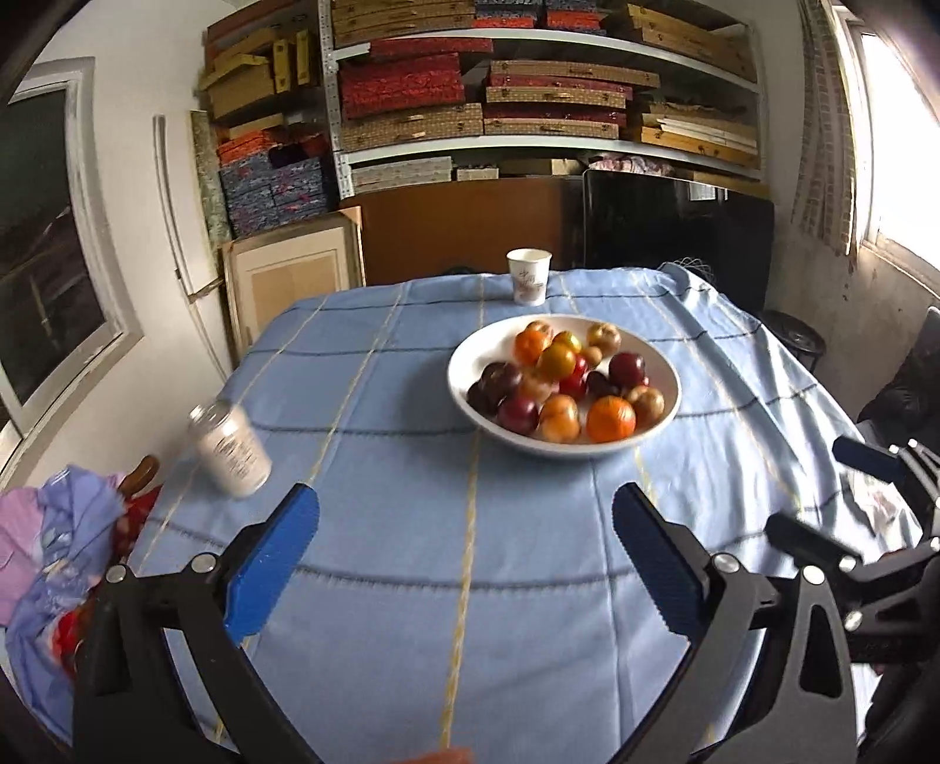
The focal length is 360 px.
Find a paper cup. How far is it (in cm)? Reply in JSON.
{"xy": [529, 277], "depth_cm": 56.4}
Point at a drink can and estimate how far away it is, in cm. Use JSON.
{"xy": [231, 450], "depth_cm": 27.5}
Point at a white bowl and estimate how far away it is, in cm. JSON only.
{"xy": [465, 365], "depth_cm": 41.7}
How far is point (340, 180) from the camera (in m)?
1.204
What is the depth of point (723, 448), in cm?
30.6
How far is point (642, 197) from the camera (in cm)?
110.9
